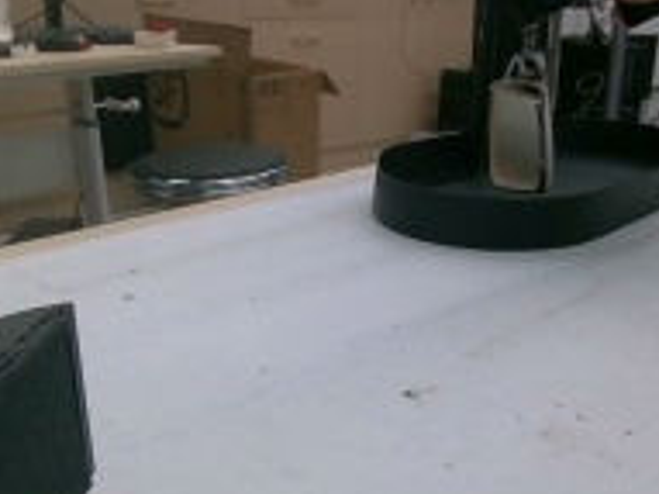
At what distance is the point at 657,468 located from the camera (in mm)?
221

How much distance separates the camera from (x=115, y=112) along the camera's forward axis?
92.62 inches

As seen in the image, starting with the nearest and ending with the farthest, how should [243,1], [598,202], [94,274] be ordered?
[94,274], [598,202], [243,1]

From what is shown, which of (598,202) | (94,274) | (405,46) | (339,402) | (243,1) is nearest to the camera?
(339,402)

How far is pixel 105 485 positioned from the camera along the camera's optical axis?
0.221 metres

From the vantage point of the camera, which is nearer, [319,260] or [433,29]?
[319,260]

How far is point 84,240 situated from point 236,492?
261 millimetres

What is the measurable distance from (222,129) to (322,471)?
85.00 inches

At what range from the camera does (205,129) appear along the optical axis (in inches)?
92.75

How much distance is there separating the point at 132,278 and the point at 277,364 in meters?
0.124

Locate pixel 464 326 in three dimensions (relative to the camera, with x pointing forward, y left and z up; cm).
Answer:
(32.2, -5.9, -3.5)

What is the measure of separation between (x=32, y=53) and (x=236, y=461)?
5.066 ft

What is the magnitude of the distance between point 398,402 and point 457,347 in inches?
2.01

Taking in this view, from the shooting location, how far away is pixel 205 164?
58.92 inches

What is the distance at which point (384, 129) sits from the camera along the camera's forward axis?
3359mm

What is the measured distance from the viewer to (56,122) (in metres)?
2.210

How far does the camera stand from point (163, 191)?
4.636 feet

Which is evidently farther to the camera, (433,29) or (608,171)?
(433,29)

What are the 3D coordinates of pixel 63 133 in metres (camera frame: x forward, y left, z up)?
(1.984, 0.680, 0.289)

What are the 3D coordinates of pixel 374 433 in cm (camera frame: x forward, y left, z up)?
(24.4, -1.5, -6.2)

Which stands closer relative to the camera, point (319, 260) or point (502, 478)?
point (502, 478)

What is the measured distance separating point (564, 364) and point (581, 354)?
0.013 m

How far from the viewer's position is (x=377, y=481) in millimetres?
219
